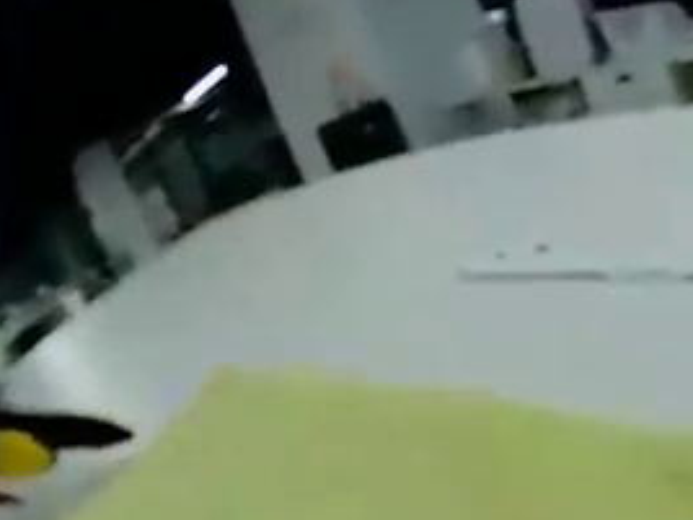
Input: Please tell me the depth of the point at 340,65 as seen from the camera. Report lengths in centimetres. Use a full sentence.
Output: In this image, the depth of the point at 340,65 is roughly 285.7 centimetres.
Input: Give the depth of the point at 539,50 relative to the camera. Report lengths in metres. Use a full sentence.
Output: The point at 539,50 has a depth from the camera of 2.214 metres.
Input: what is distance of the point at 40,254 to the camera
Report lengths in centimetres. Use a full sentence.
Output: The camera sees the point at 40,254 at a depth of 513.0 centimetres.
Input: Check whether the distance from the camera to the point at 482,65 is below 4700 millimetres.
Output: Yes.
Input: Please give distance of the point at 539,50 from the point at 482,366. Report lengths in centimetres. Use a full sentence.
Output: The actual distance between the point at 539,50 and the point at 482,366 is close to 229.9 centimetres.
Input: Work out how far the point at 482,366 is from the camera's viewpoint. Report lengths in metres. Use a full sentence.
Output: The camera sees the point at 482,366 at a depth of 0.291 metres.
